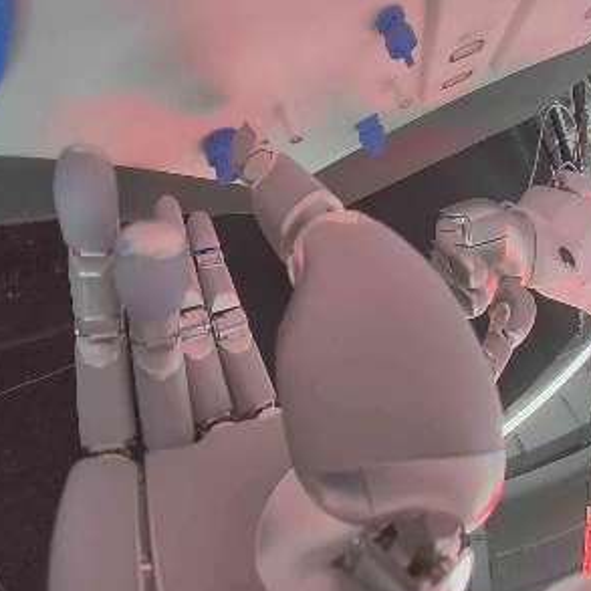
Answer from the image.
**depth of the spot at (180,170)
Use m.**
Around 0.160 metres.

**Depth check: is the spot at (220,162) in front of the spot at (372,7) from the camera's point of view? Yes or no?**
no

**How far does the spot at (477,47) lie from the point of view of this shot, in m?**
0.117 metres, roughly.

**Roughly how far is the spot at (477,47) from the spot at (372,7) in the actual scene, in m?**
I'd say 0.091 metres.

**What depth would a depth sensor at the camera report for the spot at (190,126), in m?**
Roughly 0.119 metres.

**Let me check the distance from the spot at (220,162) to the spot at (218,156). Use m.**
It's about 0.003 metres.

**Depth estimate for the spot at (128,164), please. Use m.**
About 0.125 metres.

